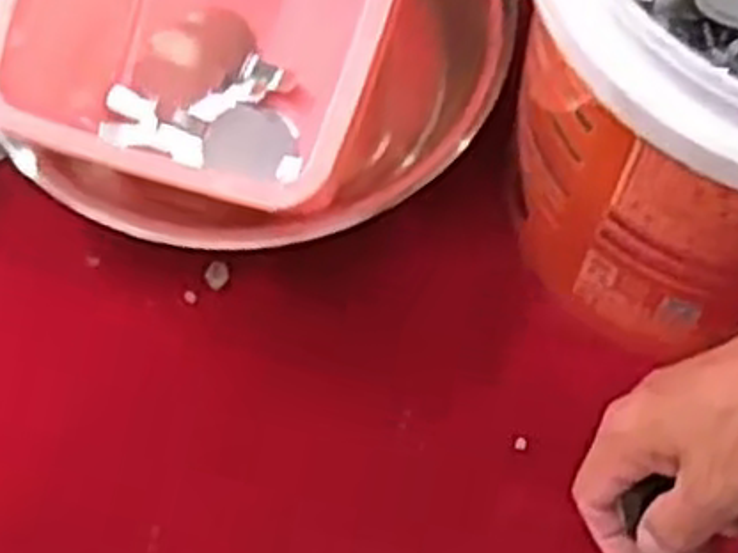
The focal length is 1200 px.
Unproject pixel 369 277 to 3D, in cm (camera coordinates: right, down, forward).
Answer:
(0.0, 0.1, 71.6)

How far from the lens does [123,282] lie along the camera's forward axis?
70.1cm

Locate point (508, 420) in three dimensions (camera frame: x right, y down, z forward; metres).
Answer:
(0.078, 0.081, 0.673)

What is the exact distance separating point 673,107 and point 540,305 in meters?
0.24

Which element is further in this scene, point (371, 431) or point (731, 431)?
point (371, 431)

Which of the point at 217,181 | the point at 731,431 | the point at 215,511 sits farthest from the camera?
the point at 215,511

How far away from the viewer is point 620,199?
1.890ft

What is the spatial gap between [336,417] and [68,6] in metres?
0.30

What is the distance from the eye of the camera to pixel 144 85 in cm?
75.0

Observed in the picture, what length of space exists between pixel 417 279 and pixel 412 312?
0.02 m

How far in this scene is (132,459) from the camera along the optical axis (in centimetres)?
65.0

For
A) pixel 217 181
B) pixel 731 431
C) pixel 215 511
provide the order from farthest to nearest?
pixel 215 511
pixel 217 181
pixel 731 431

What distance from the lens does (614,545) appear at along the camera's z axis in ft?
1.72

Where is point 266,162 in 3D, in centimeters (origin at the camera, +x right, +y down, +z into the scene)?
(-6.2, -6.9, 73.3)

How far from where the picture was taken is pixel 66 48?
733mm

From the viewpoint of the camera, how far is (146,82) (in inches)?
29.54

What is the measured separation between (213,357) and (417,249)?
0.14 meters

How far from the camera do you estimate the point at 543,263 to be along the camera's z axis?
67.8cm

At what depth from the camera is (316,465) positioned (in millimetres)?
664

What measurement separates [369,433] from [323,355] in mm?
54

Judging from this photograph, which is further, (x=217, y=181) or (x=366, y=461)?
(x=366, y=461)

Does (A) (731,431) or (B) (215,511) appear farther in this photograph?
(B) (215,511)

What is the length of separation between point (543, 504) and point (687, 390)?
207 mm
